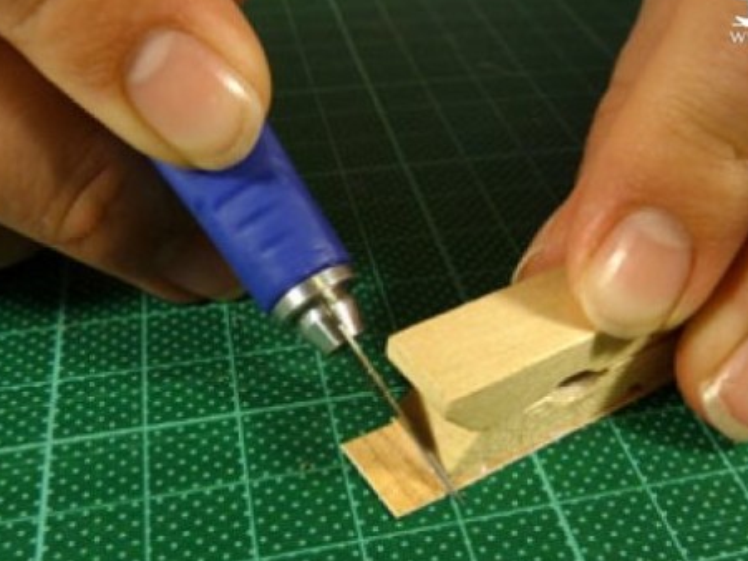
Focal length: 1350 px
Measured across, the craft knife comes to 0.9 cm.
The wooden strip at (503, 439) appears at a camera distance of 13.2 cm.
